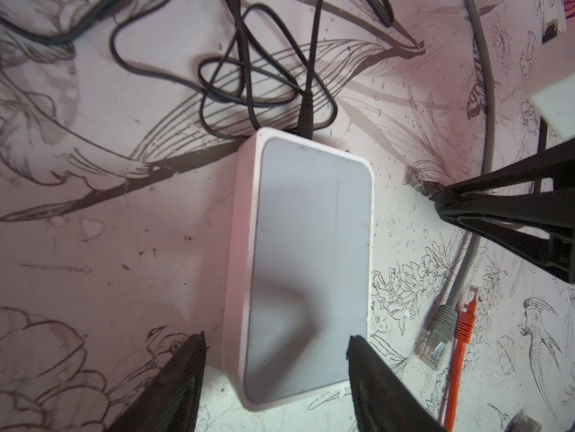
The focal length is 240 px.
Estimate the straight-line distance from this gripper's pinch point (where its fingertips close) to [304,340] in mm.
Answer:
16

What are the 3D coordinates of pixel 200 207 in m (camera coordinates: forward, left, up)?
(0.105, 0.039, 0.003)

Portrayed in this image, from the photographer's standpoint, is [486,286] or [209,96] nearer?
[209,96]

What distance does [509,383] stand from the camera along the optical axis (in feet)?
0.835

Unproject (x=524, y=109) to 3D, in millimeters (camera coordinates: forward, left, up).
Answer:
(314, -293, 123)

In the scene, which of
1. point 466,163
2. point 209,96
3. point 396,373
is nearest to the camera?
point 209,96

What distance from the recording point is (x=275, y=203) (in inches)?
3.90

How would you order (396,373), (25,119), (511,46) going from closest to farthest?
1. (25,119)
2. (396,373)
3. (511,46)

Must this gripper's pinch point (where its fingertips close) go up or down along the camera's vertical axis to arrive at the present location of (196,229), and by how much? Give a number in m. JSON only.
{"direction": "up", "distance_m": 0.044}

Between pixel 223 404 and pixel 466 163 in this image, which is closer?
pixel 223 404

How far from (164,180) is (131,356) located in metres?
0.064

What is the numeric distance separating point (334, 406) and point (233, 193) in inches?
4.90

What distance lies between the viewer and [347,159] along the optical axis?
4.76 inches

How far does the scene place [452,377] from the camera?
197 mm

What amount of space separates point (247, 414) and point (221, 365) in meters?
0.027

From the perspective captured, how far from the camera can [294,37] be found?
13.4 cm

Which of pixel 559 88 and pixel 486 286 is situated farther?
pixel 486 286

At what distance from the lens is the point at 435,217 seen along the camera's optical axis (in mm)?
200

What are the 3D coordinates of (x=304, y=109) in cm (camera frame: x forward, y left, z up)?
(11.9, -0.8, 4.9)

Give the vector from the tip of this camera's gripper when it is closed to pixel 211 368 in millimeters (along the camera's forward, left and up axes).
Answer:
(10, 28, -13)

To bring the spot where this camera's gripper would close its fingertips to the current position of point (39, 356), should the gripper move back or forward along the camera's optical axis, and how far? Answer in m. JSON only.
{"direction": "back", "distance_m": 0.019}

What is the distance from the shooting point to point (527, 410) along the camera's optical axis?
27.3cm

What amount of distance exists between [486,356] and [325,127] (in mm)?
249

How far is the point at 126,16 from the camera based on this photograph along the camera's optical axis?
0.092 meters

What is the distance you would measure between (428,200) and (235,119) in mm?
161

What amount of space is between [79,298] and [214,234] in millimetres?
51

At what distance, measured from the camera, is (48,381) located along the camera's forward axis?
0.254ft
